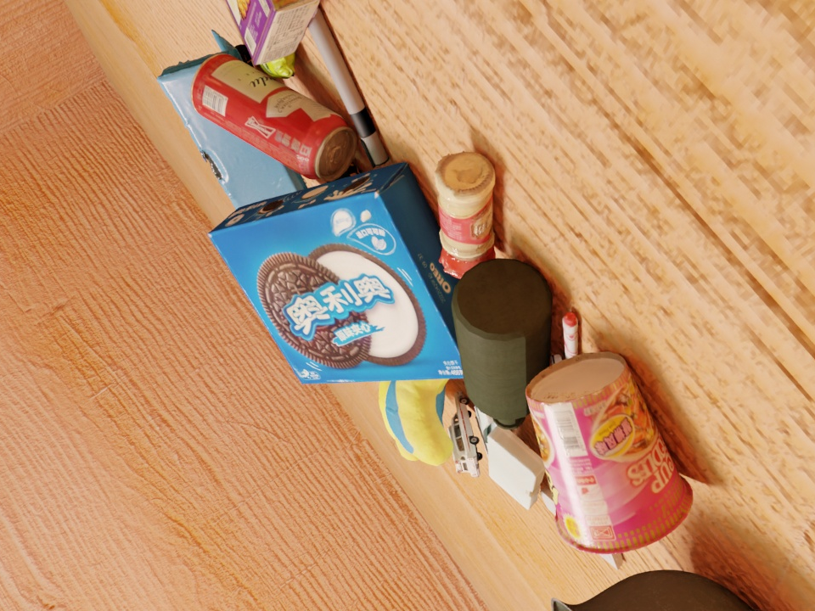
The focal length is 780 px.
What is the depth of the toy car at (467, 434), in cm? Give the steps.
Edge pixels: (457, 394), (473, 477)
True span parallel to the image plane ≈ 10.5 cm
Span in the image = sqrt((473 - 457)^2 + (477 - 394)^2) = 85 px
Depth = focal length * true span / span in the image = 780 * 10.5 / 85 = 96.4 cm
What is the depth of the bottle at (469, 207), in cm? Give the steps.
Edge pixels: (461, 151), (461, 277)
True span parallel to the image plane ≈ 9.0 cm
Span in the image = 277 - 151 = 126 px
Depth = focal length * true span / span in the image = 780 * 9.0 / 126 = 55.7 cm
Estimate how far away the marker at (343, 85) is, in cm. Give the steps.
Edge pixels: (314, 16), (383, 164)
True span parallel to the image plane ≈ 13.7 cm
Span in the image = sqrt((383 - 314)^2 + (164 - 16)^2) = 163 px
Depth = focal length * true span / span in the image = 780 * 13.7 / 163 = 65.6 cm
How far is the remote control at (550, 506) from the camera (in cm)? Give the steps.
Edge pixels: (540, 491), (622, 565)
True span parallel to the image plane ≈ 12.2 cm
Span in the image = sqrt((622 - 540)^2 + (565 - 491)^2) = 110 px
Depth = focal length * true span / span in the image = 780 * 12.2 / 110 = 86.5 cm
